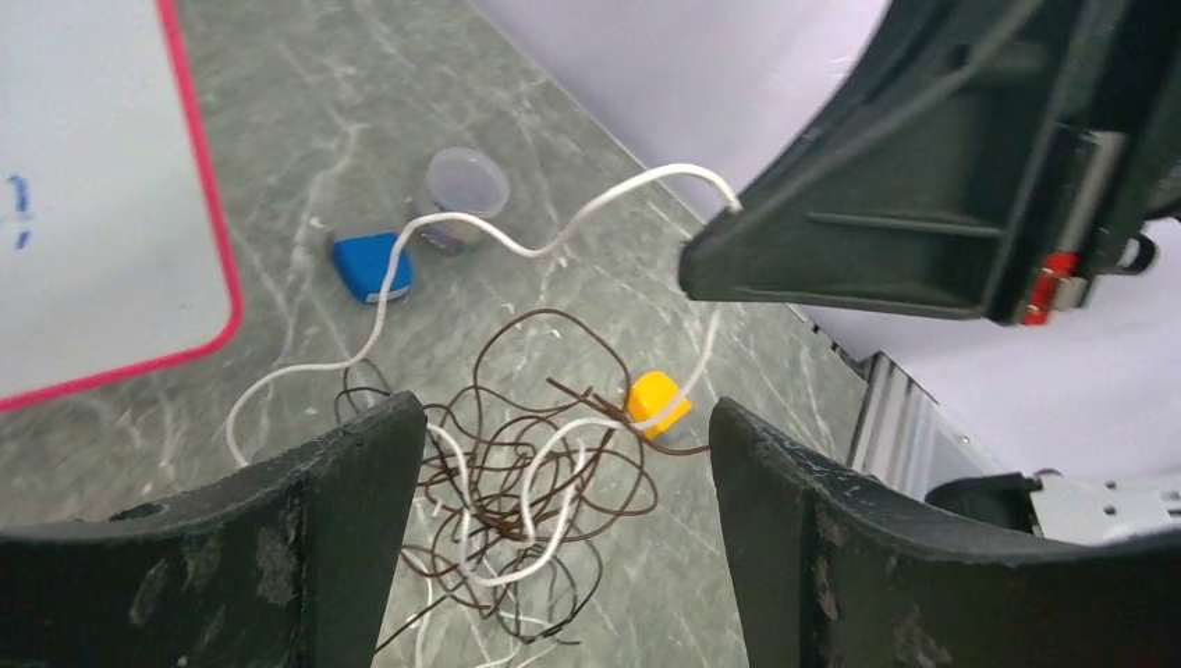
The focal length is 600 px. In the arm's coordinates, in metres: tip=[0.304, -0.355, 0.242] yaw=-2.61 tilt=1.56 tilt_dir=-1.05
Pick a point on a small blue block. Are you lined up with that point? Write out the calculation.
Small blue block: pixel (358, 251)
Where the gripper would land if lowered straight down: (369, 611)
Error right in the picture ≈ -0.061 m
Error up in the picture ≈ 0.205 m
Picture right, in the arm's axes = (cos(yaw), sin(yaw)) = (cos(-2.61), sin(-2.61)) = (-0.862, -0.507)
Picture up, in the arm's axes = (-sin(yaw), cos(yaw)) = (0.507, -0.862)
Move = error right * picture right + error up * picture up = -0.061 * (-0.862, -0.507) + 0.205 * (0.507, -0.862) = (0.157, -0.146) m
Target = tip + move = (0.304, -0.355) + (0.157, -0.146) = (0.461, -0.501) m
Length of the move = sqrt(0.157^2 + (-0.146)^2) = 0.214 m
Lined up (within 0.02 m)? 0.214 >= 0.02, so no
